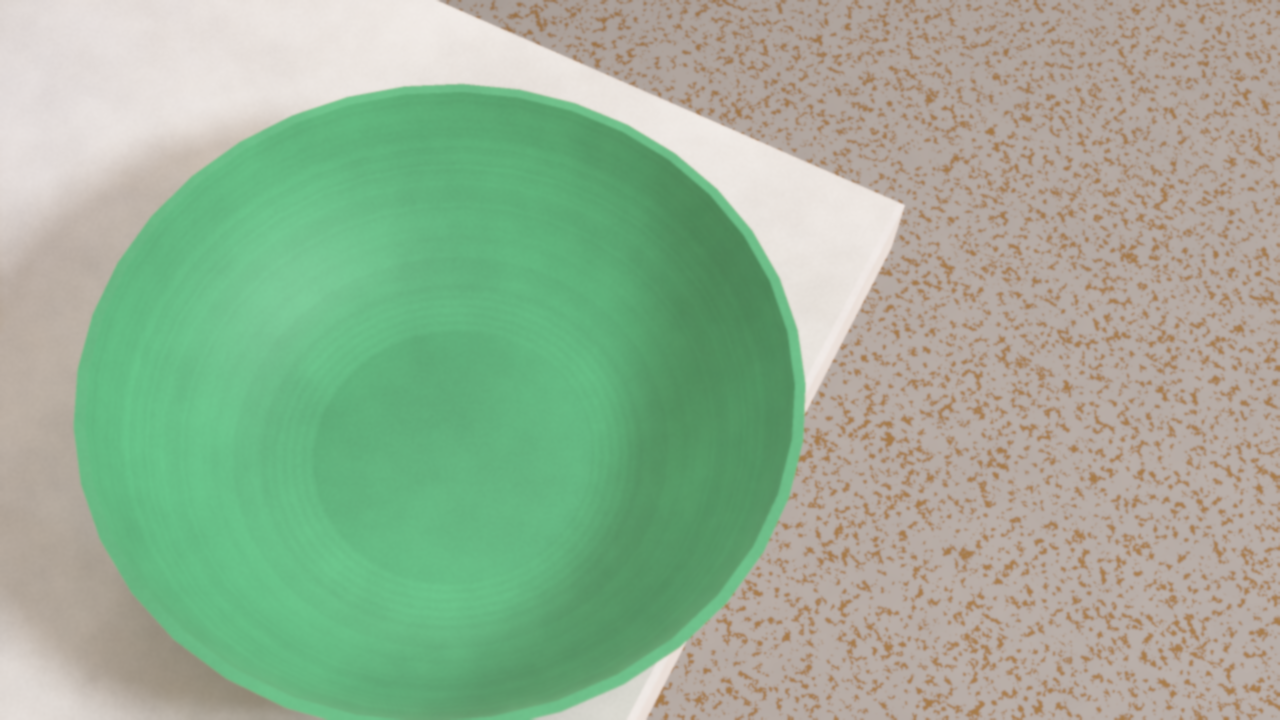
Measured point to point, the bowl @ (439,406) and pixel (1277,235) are 50 in apart.
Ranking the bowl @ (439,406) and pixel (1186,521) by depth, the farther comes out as pixel (1186,521).
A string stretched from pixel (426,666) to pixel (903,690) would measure 38 in.
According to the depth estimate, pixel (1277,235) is 63 in from the camera.
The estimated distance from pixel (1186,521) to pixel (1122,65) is 19 in.
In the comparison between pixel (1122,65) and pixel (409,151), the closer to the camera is pixel (409,151).
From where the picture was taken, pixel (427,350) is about 21 in away.
